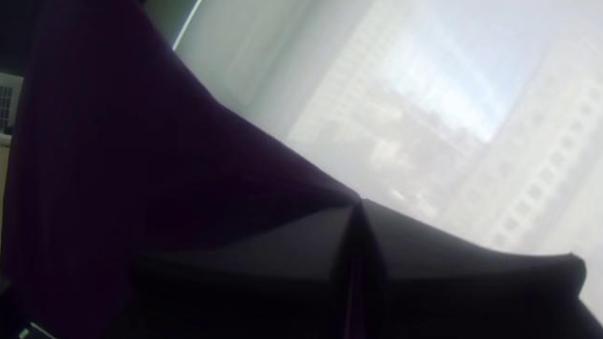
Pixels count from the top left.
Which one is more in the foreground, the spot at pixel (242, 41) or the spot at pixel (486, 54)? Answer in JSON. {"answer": "spot at pixel (486, 54)"}
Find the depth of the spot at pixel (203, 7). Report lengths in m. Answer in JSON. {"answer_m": 1.101}
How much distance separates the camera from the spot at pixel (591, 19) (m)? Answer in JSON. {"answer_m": 0.442}
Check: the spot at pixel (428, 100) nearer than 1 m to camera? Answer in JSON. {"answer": true}
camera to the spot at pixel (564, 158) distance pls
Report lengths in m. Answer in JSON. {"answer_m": 0.510}
